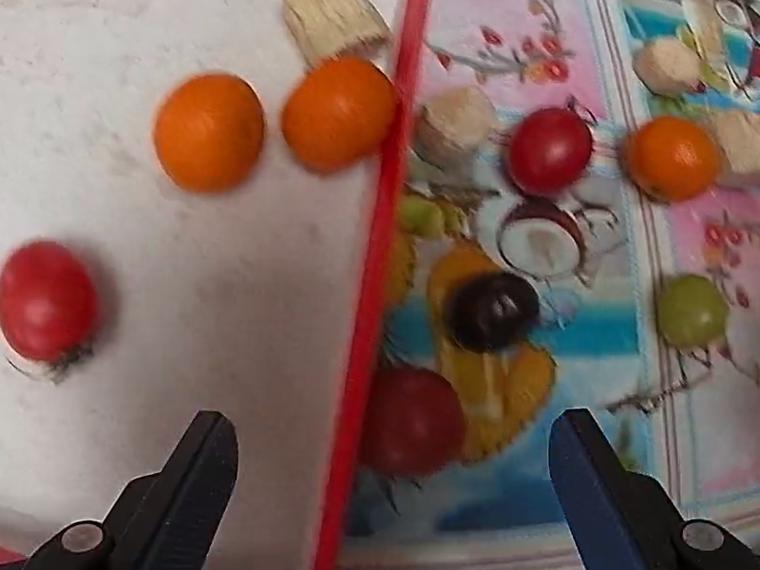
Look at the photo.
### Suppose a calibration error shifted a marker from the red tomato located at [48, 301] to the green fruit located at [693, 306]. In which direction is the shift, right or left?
Right.

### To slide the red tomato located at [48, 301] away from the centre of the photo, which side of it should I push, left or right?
Right.

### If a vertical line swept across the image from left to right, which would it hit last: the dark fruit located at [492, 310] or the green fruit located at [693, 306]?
The green fruit.

